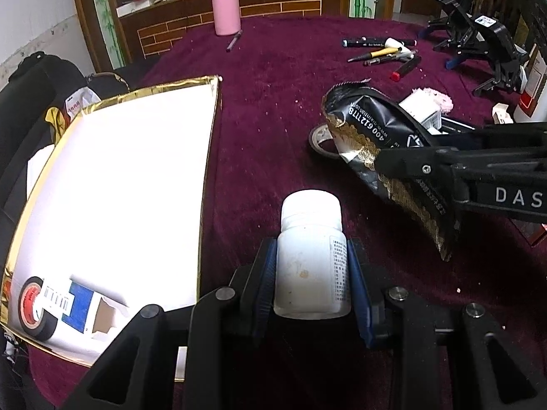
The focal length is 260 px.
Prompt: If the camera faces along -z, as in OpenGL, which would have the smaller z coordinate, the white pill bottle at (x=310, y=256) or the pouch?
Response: the pouch

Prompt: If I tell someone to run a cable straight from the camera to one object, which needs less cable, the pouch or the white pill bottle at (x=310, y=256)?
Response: the white pill bottle

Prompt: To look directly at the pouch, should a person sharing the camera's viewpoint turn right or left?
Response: right

